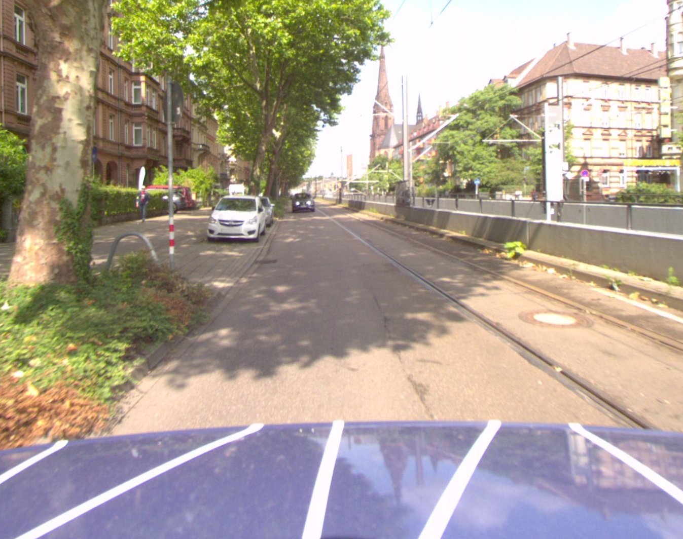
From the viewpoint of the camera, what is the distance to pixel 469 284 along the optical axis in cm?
853

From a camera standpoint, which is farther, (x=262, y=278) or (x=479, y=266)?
(x=479, y=266)

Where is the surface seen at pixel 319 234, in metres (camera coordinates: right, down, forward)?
(-0.85, -1.38, 17.74)

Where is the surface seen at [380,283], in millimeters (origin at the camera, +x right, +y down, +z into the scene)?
(718, 236, 8884)

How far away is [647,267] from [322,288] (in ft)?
16.4

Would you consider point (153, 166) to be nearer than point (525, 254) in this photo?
No

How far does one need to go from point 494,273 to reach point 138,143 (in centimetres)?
4007

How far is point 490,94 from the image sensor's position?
204ft

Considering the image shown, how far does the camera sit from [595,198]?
57038mm

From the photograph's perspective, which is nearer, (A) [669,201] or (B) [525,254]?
(B) [525,254]

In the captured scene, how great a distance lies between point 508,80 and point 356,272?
6789 cm

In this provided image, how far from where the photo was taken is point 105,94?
110 feet

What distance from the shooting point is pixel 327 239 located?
16.2m

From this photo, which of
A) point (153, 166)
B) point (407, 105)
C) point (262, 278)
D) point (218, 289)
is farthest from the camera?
point (153, 166)

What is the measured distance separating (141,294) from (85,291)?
0.60 meters

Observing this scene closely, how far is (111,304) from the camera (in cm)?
536

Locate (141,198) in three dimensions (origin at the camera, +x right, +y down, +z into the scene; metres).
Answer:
(-9.71, -3.48, 22.10)

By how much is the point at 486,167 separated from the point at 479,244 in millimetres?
46792

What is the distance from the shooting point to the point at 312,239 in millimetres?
16213

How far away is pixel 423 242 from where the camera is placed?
15.2 metres

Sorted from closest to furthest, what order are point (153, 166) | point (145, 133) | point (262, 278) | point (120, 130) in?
point (262, 278), point (120, 130), point (145, 133), point (153, 166)

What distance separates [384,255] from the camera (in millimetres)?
12648

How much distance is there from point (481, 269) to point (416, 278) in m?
1.70
